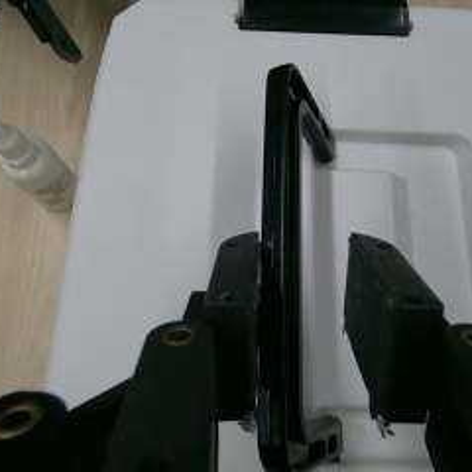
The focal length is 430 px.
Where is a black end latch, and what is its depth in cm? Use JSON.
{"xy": [358, 20], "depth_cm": 17.9}
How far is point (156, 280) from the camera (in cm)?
13.4
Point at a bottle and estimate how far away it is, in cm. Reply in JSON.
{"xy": [34, 166], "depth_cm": 24.8}
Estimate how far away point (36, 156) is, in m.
0.247
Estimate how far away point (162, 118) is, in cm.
16.4
